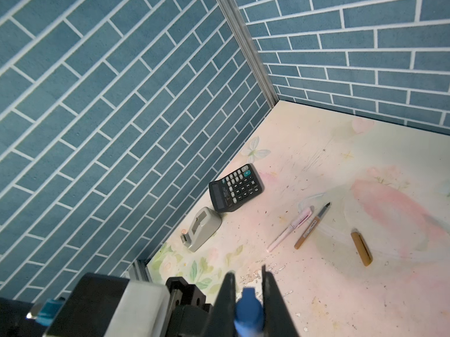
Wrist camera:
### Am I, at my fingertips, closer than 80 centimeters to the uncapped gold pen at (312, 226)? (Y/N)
Y

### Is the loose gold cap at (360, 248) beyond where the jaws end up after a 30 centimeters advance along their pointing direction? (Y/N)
N

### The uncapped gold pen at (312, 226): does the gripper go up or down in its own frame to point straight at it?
down

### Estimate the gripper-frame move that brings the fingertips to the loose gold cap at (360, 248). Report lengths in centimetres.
21.7 centimeters to the right / 20.2 centimeters down / 20.6 centimeters forward

